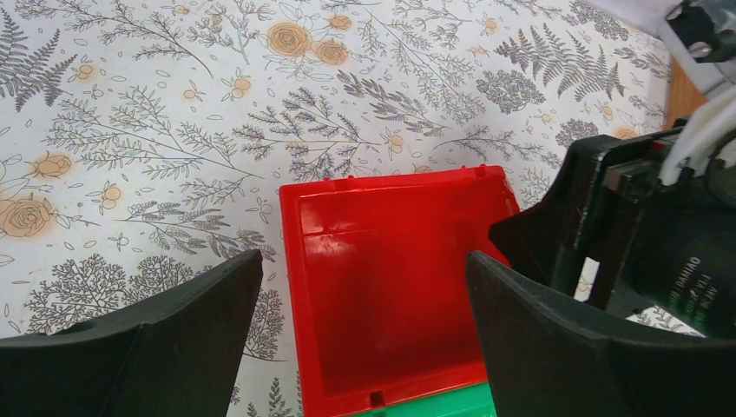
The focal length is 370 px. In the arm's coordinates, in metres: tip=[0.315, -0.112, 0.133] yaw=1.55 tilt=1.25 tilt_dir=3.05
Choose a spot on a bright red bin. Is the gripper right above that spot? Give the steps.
Bright red bin: at (384, 232)
Spot straight below the gripper: (329, 300)
Error right in the image ≈ 0.039 m
Error up in the image ≈ 0.051 m
Image right, in the arm's axes = (cos(yaw), sin(yaw)) = (cos(1.55), sin(1.55)) = (0.021, 1.000)
Image up, in the arm's axes = (-sin(yaw), cos(yaw)) = (-1.000, 0.021)
Move = error right × image right + error up × image up = 0.039 × (0.021, 1.000) + 0.051 × (-1.000, 0.021) = (-0.050, 0.040) m
New position = tip + move = (0.315, -0.112) + (-0.050, 0.040) = (0.265, -0.072) m
Distance to move = √((-0.050)² + 0.040²) = 0.064 m
Lined up (within 0.02 m)? 0.064 ≥ 0.02, so no
